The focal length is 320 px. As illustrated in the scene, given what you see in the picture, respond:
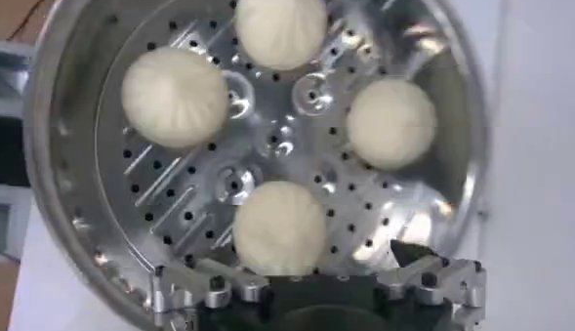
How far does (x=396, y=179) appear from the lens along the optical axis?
0.28 m

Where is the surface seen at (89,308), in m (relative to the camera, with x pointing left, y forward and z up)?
(0.236, 0.380, -0.170)

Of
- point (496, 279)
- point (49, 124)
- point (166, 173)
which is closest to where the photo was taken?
point (49, 124)

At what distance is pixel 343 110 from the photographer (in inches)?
11.12

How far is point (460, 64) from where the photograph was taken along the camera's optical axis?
229 mm

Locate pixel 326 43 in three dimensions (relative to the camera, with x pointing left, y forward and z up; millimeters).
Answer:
(-35, 288, 110)

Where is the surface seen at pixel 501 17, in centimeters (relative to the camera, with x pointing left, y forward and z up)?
(-32.3, 46.9, 22.4)

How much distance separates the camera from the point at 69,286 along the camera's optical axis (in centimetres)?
37.9

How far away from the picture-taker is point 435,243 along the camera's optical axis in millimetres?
231

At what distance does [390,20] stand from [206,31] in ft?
0.51

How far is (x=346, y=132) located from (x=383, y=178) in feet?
0.17

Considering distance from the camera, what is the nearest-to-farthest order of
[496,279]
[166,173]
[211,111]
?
[211,111]
[166,173]
[496,279]

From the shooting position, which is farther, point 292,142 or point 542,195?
point 542,195

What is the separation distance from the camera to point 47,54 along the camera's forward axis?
0.19 metres

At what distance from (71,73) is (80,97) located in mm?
23

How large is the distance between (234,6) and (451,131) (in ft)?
0.69

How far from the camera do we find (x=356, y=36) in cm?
28.9

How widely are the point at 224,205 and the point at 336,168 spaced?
0.331 feet

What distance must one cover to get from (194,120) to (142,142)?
0.211 feet

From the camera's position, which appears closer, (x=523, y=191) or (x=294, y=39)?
(x=294, y=39)

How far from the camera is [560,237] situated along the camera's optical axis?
0.45 metres

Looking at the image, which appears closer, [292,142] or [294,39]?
[294,39]

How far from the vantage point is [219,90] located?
239mm
